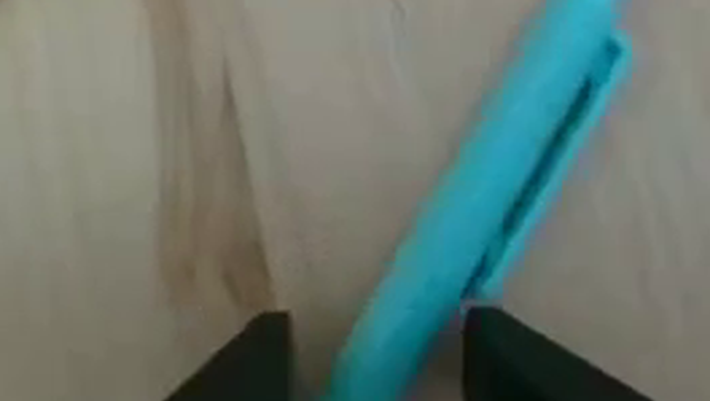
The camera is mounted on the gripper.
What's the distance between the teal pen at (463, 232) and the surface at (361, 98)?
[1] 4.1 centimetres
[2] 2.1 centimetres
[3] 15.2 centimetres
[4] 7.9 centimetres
2
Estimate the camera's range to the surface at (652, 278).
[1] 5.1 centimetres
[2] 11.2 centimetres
2
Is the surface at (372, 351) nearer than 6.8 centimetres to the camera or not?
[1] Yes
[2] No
2
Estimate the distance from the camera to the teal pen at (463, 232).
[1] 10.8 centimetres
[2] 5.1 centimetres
1
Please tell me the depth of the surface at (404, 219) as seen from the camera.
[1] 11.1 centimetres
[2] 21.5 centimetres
1
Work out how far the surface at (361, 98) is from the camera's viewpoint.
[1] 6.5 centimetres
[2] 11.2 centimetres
2
